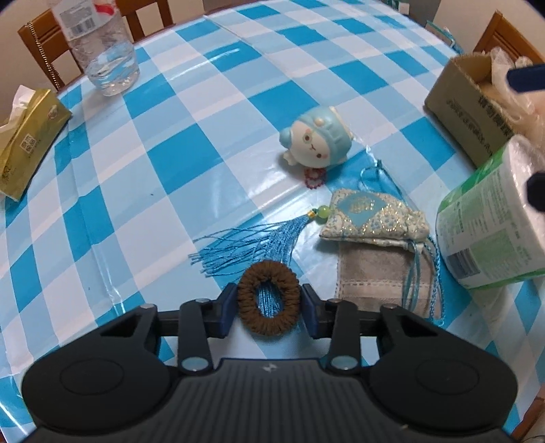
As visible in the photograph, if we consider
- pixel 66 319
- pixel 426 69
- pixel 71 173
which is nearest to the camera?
pixel 66 319

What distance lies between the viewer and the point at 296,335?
164 millimetres

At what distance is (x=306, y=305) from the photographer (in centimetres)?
12.9

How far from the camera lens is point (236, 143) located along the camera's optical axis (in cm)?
21.4

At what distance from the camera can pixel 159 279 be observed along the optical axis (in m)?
0.176

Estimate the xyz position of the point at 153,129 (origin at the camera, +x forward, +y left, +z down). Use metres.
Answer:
(0.220, 0.116, -0.099)

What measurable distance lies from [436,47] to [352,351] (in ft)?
1.715

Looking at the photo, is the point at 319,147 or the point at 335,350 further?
the point at 319,147

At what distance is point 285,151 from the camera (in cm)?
21.1

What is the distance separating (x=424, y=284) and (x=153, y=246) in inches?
8.08

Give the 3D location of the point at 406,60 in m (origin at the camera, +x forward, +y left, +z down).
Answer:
(0.273, -0.202, -0.250)

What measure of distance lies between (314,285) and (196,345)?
0.120 metres

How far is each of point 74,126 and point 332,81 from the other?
31.7 centimetres

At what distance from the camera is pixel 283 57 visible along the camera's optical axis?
0.844 feet

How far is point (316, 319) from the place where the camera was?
10.5 cm

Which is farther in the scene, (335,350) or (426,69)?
(426,69)

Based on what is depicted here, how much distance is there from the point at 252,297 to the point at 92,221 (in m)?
0.161

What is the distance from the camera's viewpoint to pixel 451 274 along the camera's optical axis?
0.176 m

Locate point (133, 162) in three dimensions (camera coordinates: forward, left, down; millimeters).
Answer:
(208, 128, -63)

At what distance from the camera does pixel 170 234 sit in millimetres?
187

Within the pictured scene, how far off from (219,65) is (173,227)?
0.202 meters

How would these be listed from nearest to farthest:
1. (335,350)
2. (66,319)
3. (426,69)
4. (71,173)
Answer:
(335,350) → (66,319) → (71,173) → (426,69)

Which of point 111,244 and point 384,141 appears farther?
point 384,141
